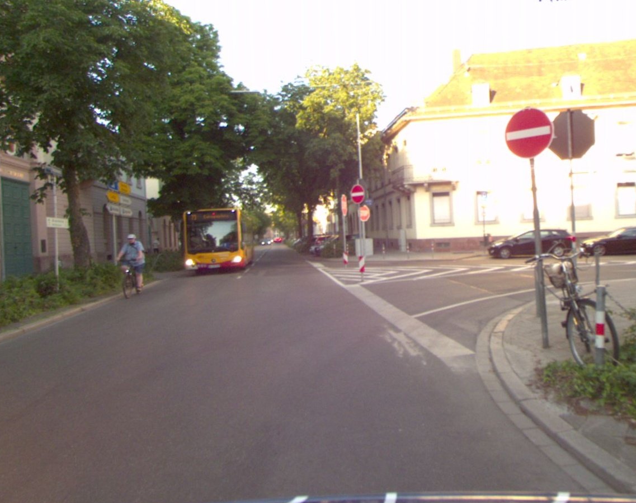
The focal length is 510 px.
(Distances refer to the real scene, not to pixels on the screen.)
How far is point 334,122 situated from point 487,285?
2335 cm

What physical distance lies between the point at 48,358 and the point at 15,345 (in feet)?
6.81

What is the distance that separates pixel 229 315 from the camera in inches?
446

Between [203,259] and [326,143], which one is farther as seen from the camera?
[326,143]

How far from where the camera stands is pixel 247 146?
33201 mm

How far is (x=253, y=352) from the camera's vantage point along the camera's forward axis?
755 cm

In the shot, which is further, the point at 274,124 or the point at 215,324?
the point at 274,124

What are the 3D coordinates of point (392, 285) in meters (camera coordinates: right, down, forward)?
(2.32, 1.02, 15.00)

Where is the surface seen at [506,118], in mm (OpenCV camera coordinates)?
(11410, -7935, 28918)

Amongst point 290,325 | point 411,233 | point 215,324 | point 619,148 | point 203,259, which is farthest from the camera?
point 411,233

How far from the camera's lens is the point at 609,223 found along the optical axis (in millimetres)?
27430

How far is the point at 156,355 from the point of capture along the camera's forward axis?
7.94m

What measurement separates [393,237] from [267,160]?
11378mm

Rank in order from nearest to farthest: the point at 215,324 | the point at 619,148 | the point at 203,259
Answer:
the point at 215,324 → the point at 203,259 → the point at 619,148

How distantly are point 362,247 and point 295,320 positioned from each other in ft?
74.6

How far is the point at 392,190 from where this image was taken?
37.4 m

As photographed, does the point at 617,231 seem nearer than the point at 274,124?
Yes

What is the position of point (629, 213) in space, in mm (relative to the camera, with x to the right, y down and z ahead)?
(18194, -2178, 27230)

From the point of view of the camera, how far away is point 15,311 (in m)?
12.5

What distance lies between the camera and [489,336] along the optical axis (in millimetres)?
7450

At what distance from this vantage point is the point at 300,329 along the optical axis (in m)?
9.11

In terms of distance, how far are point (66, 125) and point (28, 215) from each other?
42.2ft

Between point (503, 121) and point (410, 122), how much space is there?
223 inches
